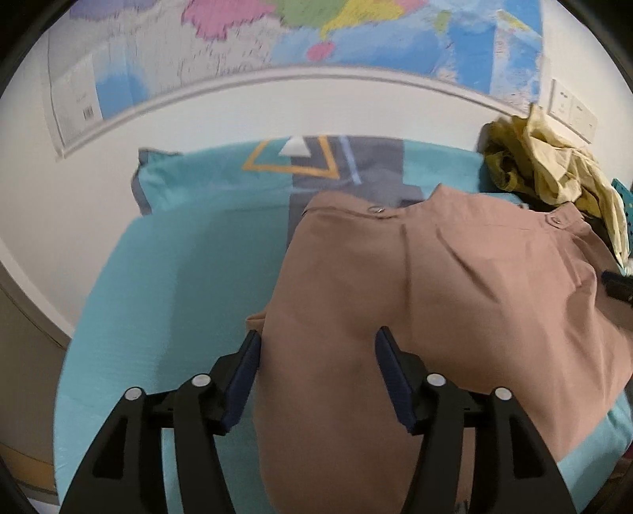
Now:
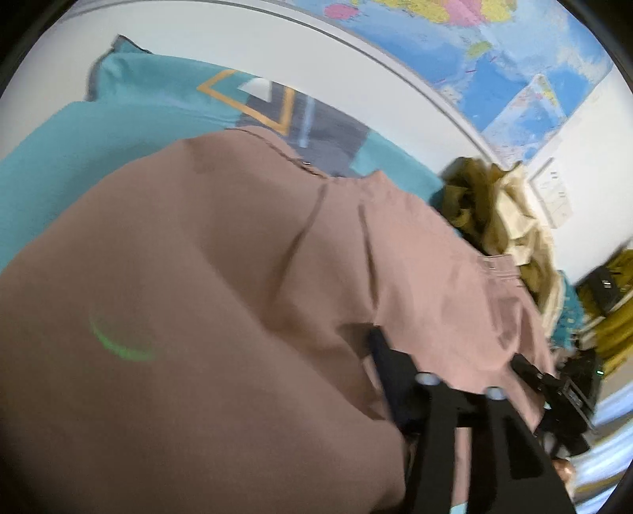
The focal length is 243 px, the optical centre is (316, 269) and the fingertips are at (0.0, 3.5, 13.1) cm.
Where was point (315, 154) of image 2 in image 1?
[372, 186]
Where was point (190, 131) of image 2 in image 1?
[258, 208]
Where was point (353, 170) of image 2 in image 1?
[408, 184]
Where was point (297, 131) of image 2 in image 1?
[347, 171]
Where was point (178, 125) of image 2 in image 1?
[243, 205]
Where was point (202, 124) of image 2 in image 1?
[264, 198]
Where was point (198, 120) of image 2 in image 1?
[258, 196]
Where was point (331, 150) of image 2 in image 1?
[381, 173]
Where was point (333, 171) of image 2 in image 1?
[397, 197]
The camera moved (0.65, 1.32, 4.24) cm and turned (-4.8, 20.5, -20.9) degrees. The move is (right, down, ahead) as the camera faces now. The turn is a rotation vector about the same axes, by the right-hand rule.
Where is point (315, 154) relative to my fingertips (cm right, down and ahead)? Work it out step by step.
In image 1: (372, 186)
Lens distortion: too large to triangulate
Estimated depth ≈ 29.1 cm
Right of the camera ≈ -0.1 cm
Down from the camera ≈ -14.9 cm
From the fingertips = (right, down, depth) - fingertips = (-0.1, -14.9, 29.1) - (0.0, 3.5, 13.1) = (-0.1, -18.4, 16.0) cm
Would closing now pinch that exact spot? no
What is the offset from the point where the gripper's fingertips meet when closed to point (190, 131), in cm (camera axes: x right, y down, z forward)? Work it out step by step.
In image 1: (258, 208)
Lens distortion: too large to triangulate
Estimated depth ≈ 19.1 cm
Right of the camera ≈ -12.6 cm
Down from the camera ≈ -13.9 cm
From the fingertips = (right, down, depth) - fingertips = (-12.6, -13.9, 19.1) - (0.0, 3.5, 13.1) = (-12.6, -17.4, 6.0) cm
Would closing now pinch that exact spot? no
